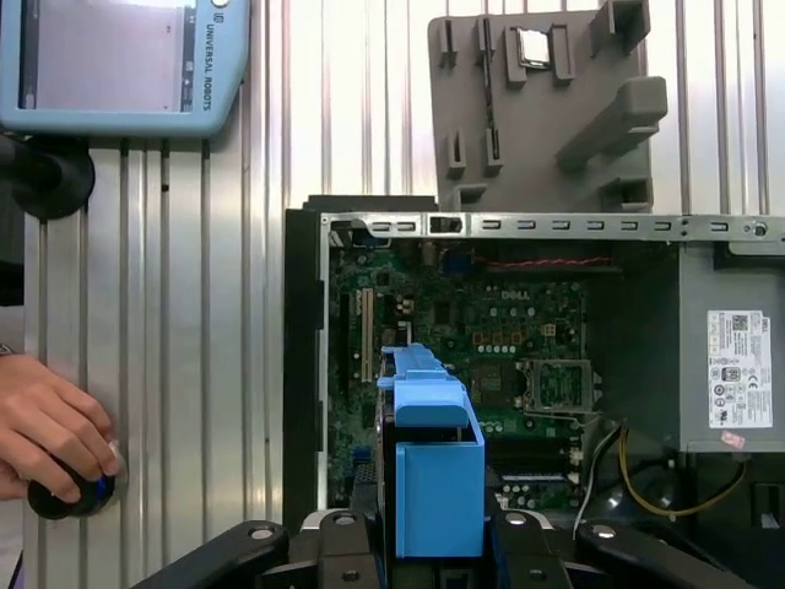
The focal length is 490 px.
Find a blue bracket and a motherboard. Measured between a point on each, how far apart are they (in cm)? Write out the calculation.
Blue bracket: pixel (439, 475), depth ≈ 11.3 cm
Motherboard: pixel (505, 325), depth ≈ 45.8 cm
Gap in the image plane ≈ 9.9 cm
Depth gap = 45.8 - 11.3 = 34.5 cm
Total distance = √(gap in the image plane² + depth gap²) = √(9.9² + 34.5²) = 35.9 cm
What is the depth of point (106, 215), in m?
0.477
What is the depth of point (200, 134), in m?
0.450
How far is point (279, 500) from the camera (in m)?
0.470
